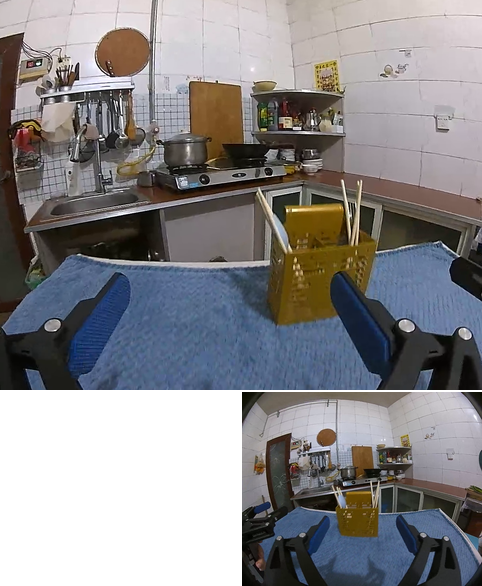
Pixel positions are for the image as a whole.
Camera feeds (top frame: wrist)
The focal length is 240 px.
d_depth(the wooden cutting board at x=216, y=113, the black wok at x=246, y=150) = 0.23m
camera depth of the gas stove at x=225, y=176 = 1.26m
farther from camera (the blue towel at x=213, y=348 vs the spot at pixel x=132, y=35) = the spot at pixel x=132, y=35
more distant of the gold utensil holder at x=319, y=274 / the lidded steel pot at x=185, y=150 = the lidded steel pot
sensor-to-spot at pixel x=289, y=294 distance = 0.31m
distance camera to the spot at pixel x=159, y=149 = 1.52m
